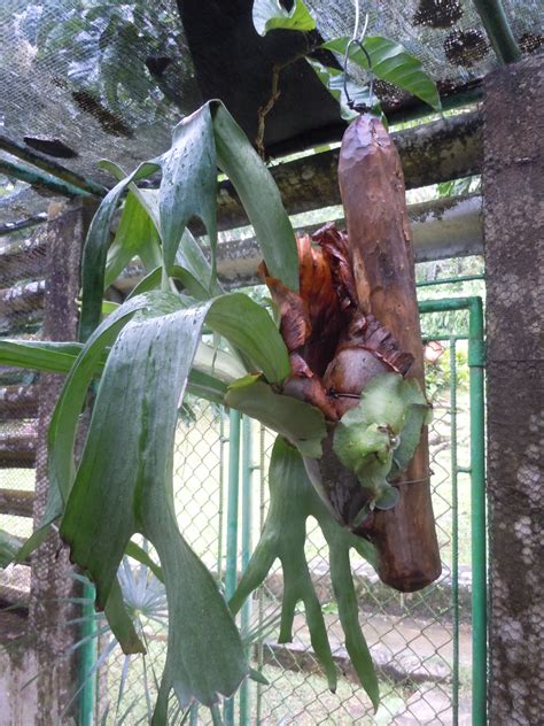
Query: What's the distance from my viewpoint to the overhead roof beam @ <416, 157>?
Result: It's about 7.7 ft away.
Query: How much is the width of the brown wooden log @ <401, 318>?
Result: Looks like 0.3 ft.
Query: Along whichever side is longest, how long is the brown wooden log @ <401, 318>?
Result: My estimate is 2.7 ft.
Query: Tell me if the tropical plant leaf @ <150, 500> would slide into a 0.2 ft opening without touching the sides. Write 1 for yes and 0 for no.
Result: 0
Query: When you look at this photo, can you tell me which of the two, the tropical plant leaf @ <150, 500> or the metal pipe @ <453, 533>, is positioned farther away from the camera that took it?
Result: The metal pipe, by depth.
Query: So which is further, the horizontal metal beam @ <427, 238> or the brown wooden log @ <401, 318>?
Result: Looks like the horizontal metal beam.
